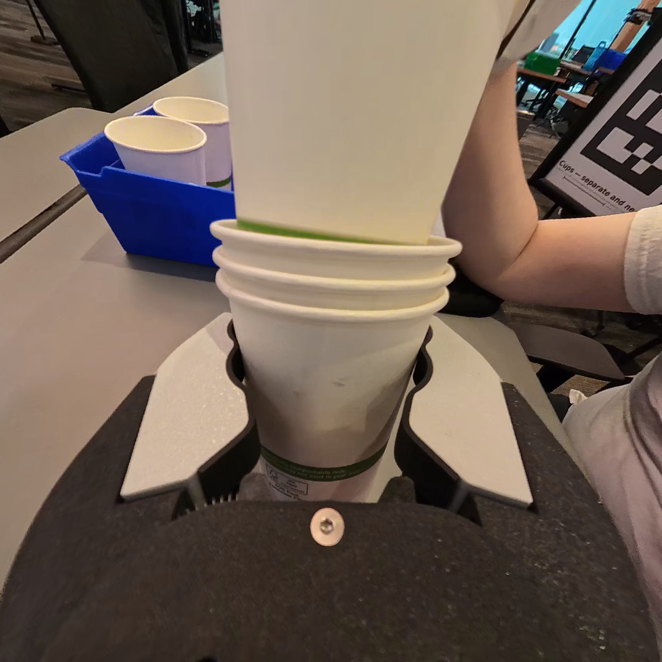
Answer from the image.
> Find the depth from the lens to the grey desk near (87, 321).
259 mm
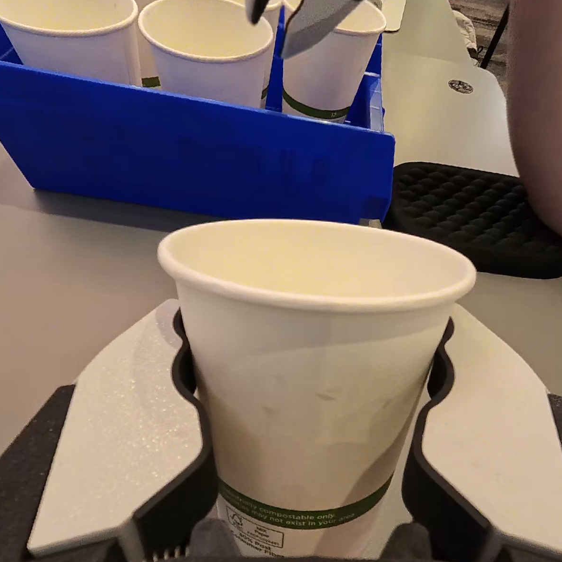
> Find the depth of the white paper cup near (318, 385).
82 mm
